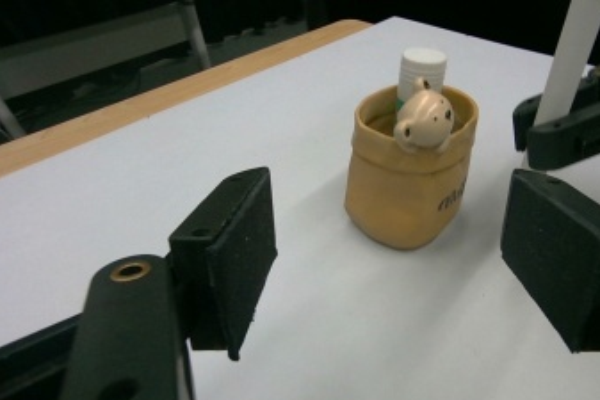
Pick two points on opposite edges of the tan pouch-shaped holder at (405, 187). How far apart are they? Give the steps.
Real span ≈ 6.9 cm
Edges: (351, 159), (466, 172)
Span in the image = √((466 − 351)² + (172 − 159)²) = 116 px
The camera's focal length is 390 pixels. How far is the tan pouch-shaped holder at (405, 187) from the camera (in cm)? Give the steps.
Distance = focal length × real span ÷ span in the image = 390 × 6.9 ÷ 116 = 23.2 cm
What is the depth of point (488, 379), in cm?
18.9
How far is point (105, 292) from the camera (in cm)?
6.5
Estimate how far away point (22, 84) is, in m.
1.338
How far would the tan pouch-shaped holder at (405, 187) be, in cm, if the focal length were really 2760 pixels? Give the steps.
Distance = focal length × real span ÷ span in the image = 2760 × 6.9 ÷ 116 = 164.2 cm
